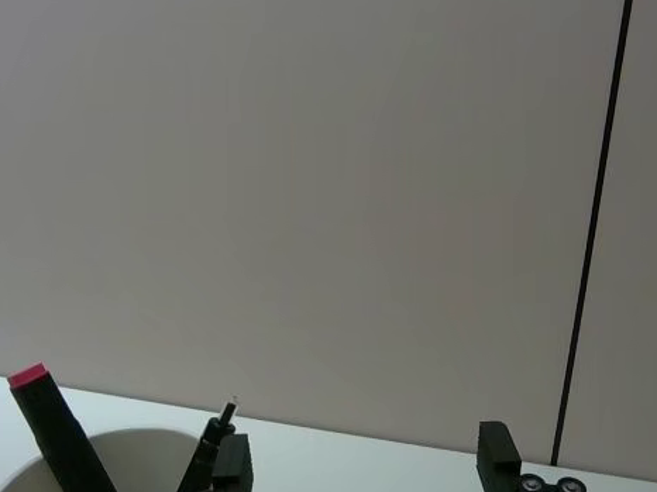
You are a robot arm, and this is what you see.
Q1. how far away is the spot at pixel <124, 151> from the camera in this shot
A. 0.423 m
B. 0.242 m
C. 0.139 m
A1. A

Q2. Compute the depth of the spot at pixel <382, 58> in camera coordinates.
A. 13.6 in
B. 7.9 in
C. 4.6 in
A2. A

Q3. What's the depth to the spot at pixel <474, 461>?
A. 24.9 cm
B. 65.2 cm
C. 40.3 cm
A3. C

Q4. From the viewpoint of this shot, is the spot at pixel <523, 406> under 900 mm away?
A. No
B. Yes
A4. B

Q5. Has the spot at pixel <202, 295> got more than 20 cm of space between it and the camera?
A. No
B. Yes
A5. B

